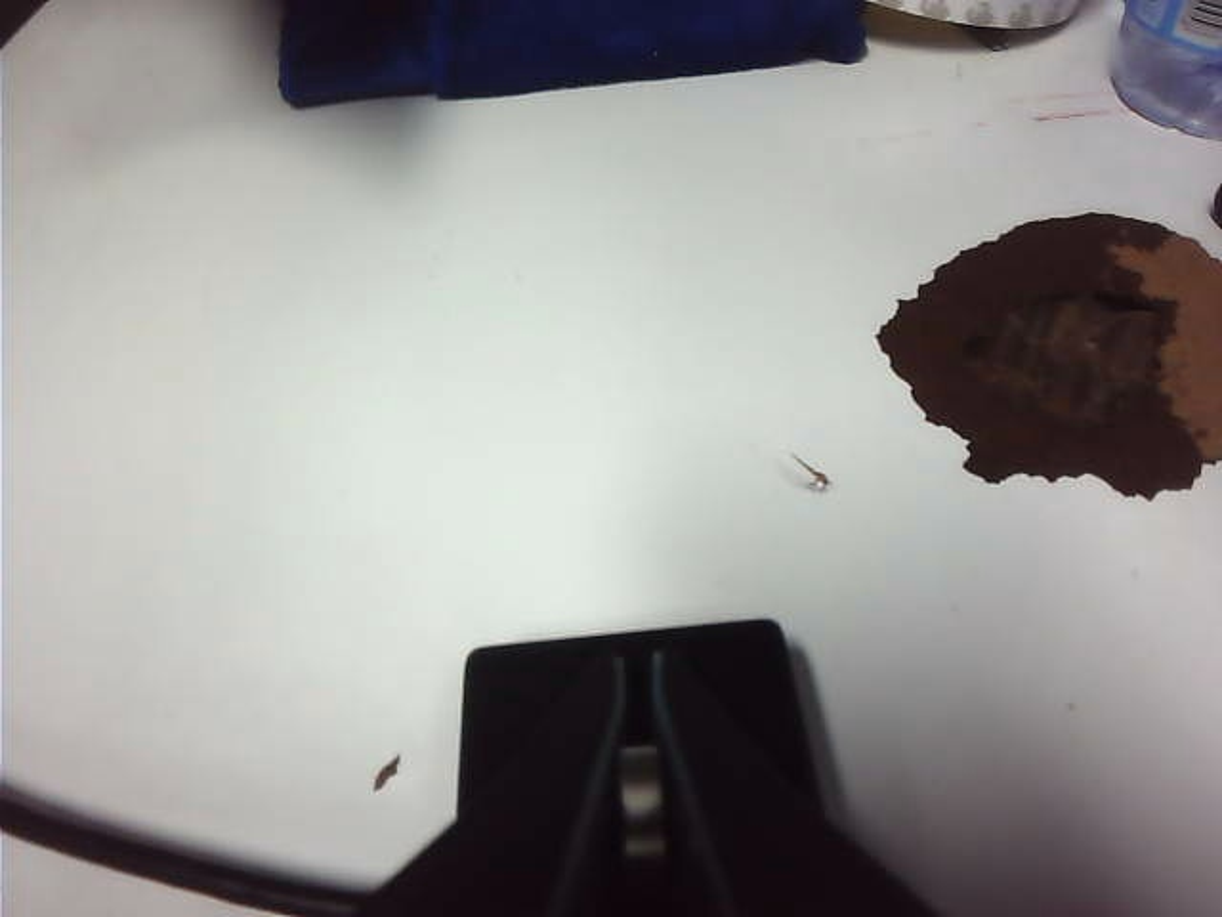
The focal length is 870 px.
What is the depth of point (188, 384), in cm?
18.4
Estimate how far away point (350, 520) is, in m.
0.159
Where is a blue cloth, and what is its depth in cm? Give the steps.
Pixel: (346, 48)
Opposite edges: (281, 53), (862, 53)
Apparent span = 862 − 281 = 581 px
Real span ≈ 18.0 cm
Distance from the camera = focal length × real span / apparent span = 870 × 18.0 / 581 = 27.0 cm
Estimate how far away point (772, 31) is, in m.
0.268
